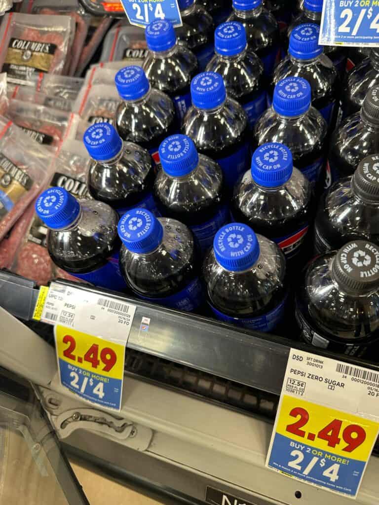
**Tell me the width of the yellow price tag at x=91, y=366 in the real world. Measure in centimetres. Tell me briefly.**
About 5.2cm across.

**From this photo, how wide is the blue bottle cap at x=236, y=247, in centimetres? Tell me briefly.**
Something like 3.1cm.

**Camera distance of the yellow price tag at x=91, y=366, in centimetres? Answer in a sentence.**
I'd estimate 49.2cm.

